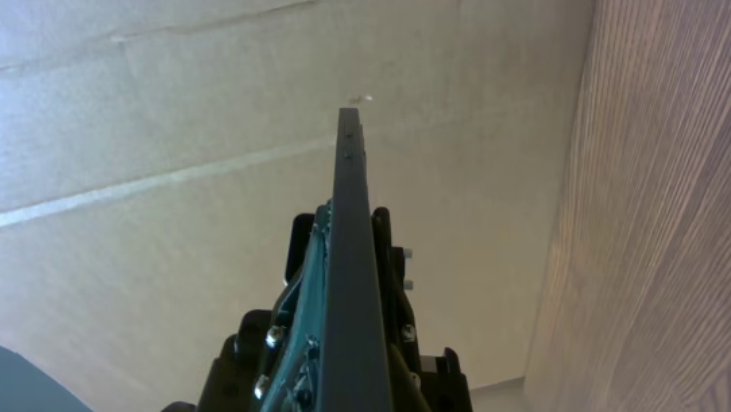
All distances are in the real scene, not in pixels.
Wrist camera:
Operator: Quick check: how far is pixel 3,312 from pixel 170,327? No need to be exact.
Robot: 19 centimeters
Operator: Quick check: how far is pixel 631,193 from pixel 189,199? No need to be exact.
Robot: 45 centimeters
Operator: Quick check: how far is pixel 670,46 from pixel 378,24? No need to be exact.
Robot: 23 centimeters
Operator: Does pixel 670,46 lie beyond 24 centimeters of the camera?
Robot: yes
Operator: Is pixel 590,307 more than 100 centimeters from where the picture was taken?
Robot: no
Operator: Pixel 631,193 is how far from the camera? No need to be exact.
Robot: 42 centimeters
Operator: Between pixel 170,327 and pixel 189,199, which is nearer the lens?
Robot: pixel 189,199
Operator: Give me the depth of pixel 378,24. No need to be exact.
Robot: 38 centimeters
